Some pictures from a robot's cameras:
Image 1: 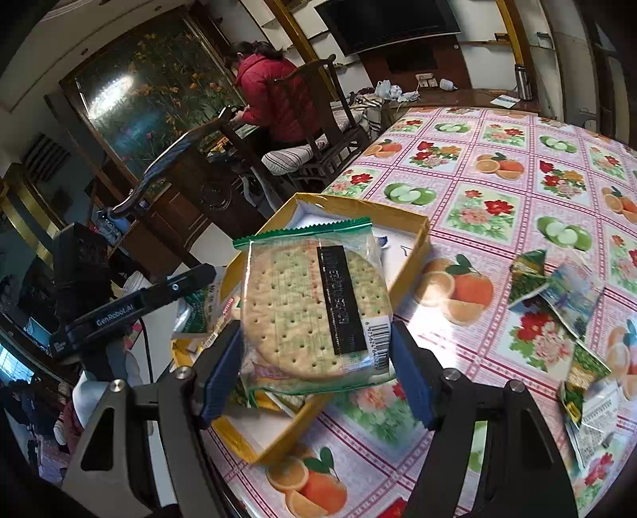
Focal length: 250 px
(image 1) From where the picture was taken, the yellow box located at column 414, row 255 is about 235 millimeters away.
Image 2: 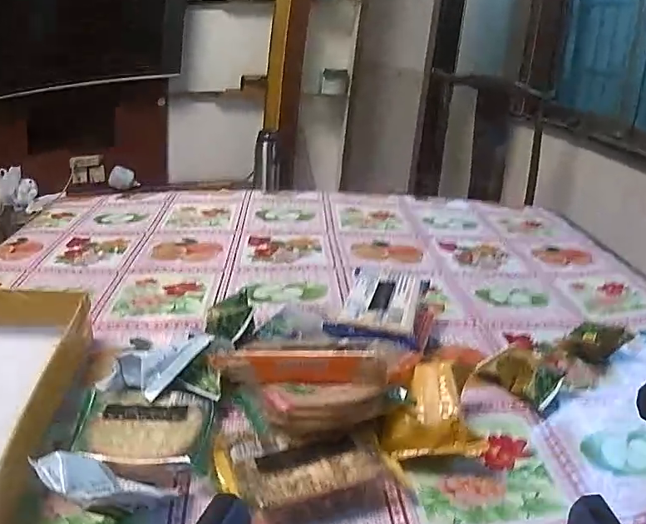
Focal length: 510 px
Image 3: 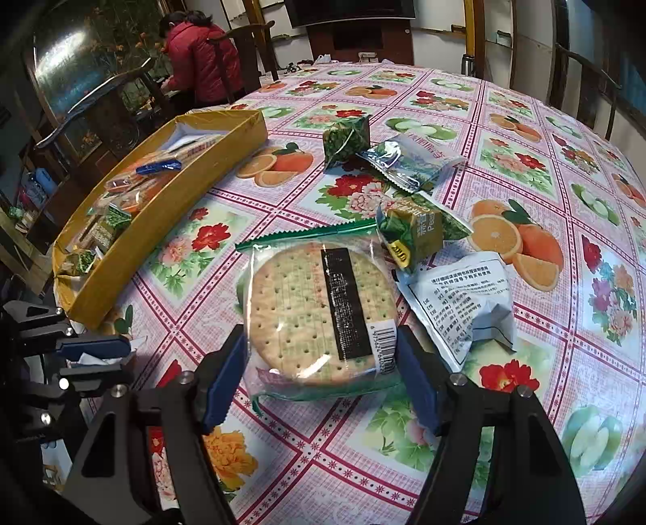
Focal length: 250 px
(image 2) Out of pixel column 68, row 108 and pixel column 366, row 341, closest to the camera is pixel column 366, row 341.
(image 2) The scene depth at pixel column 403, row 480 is 275 millimeters.
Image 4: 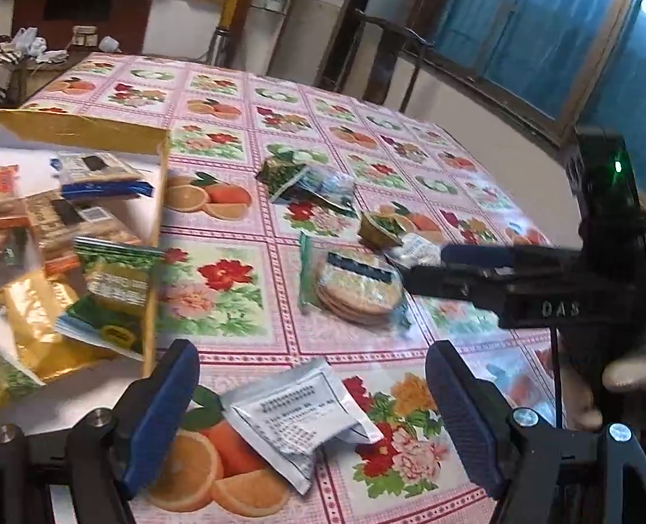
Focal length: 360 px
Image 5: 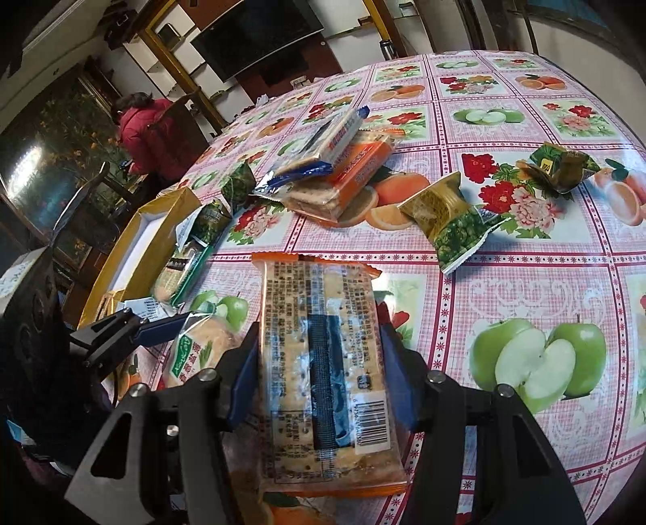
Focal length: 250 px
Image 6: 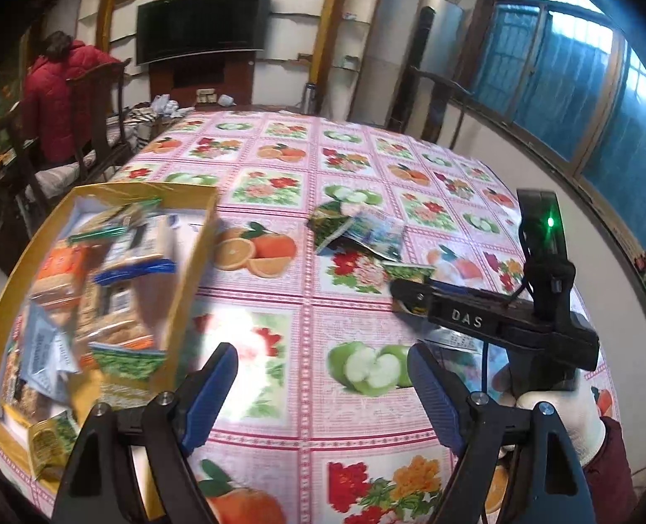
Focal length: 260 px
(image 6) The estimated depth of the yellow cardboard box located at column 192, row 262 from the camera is 188 millimeters.
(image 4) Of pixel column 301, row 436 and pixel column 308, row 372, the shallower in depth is pixel column 301, row 436.
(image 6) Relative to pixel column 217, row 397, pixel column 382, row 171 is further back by 359 millimeters.
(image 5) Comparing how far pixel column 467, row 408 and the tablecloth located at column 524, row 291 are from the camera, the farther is the tablecloth located at column 524, row 291.
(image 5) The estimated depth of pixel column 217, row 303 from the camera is 207 millimeters.
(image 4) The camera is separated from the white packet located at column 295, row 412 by 183 millimeters.
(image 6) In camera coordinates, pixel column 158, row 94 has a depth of 1711 millimeters.
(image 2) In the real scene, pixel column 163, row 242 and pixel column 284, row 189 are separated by 1860 millimeters, point to point.
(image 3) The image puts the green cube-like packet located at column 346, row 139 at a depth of 186 millimeters.
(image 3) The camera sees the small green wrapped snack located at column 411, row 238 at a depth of 126 millimeters.
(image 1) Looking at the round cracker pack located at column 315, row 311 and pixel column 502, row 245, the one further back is pixel column 502, row 245.
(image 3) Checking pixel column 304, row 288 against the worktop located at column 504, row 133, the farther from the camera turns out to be the worktop located at column 504, row 133.
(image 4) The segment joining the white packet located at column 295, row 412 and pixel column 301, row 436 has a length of 14 millimeters.
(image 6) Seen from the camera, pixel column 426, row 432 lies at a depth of 158 millimeters.
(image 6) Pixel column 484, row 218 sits 411 millimeters from the camera.
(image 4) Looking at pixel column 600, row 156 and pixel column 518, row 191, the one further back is pixel column 518, row 191.
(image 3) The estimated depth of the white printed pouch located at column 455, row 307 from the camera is 109 millimeters.
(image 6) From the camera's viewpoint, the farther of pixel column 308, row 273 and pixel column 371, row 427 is pixel column 308, row 273.
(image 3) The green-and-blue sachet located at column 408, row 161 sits 188 millimeters from the camera.
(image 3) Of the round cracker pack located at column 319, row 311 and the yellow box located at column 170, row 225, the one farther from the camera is the yellow box.
